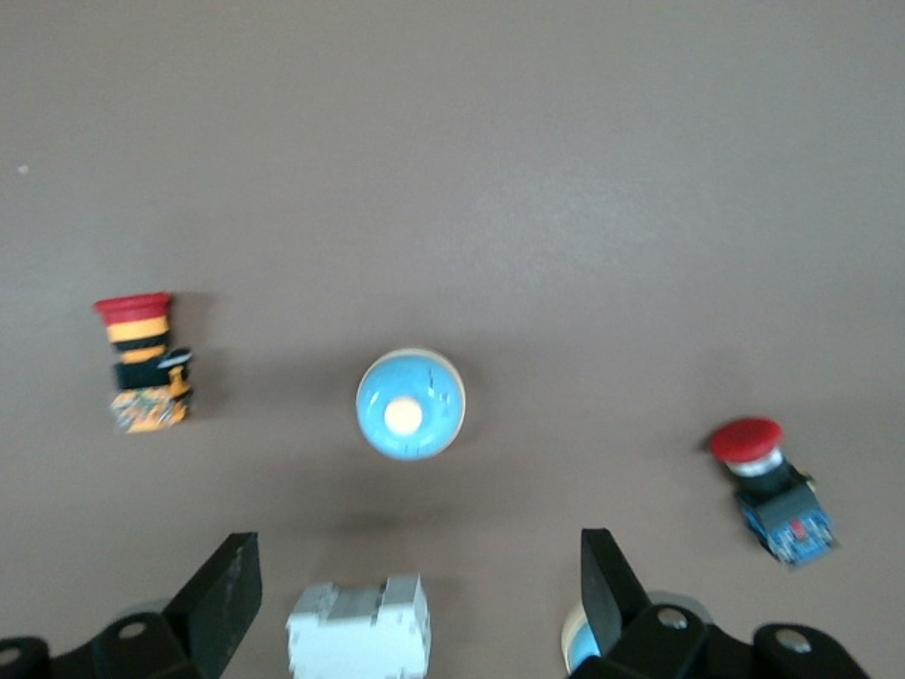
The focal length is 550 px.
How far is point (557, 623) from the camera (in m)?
0.340
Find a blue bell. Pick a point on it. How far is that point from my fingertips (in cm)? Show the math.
Where the fingertips would meet: pixel (419, 541), depth ≈ 16.4 cm
Blue bell: pixel (409, 406), depth ≈ 29.4 cm
Forward = object depth - fingertip depth = 29.4 - 16.4 = 13.0 cm
Right of the fingertips ≈ -1.4 cm
Down from the fingertips ≈ -2.5 cm
Straight-line distance = √(forward² + right² + down²) = √(13.0² + (-1.4)² + (-2.5)²) = 13.3 cm
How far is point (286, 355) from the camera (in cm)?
33.1
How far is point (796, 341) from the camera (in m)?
0.318
